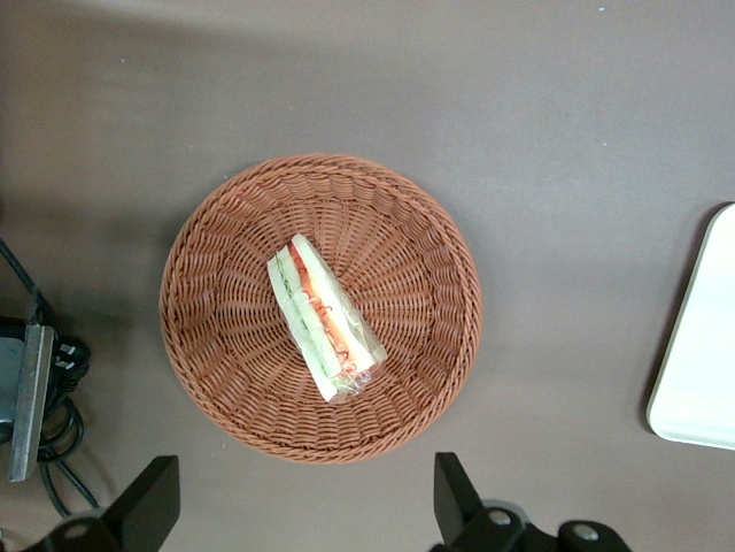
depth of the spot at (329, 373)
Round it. It's 34 cm away.
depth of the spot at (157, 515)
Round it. It's 13 cm away.
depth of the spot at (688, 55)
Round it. It's 42 cm away.
